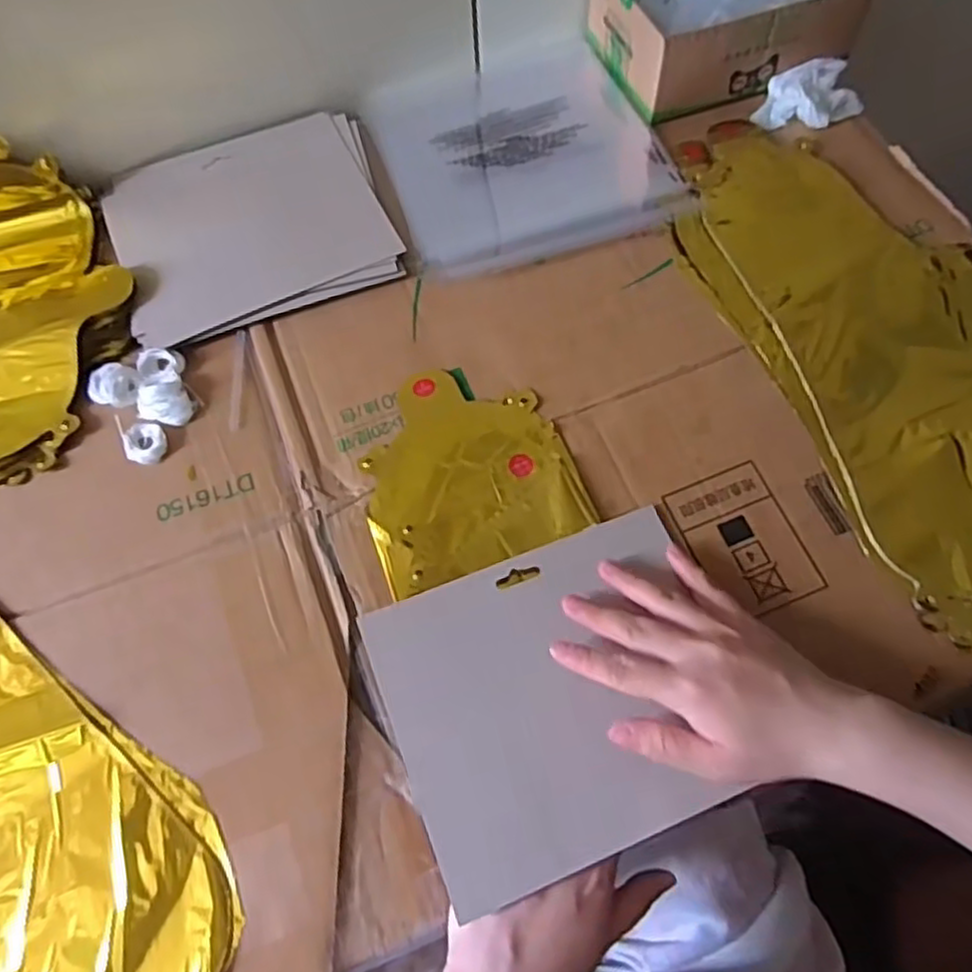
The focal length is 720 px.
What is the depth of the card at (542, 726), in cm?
39.5
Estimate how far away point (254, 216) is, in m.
0.53
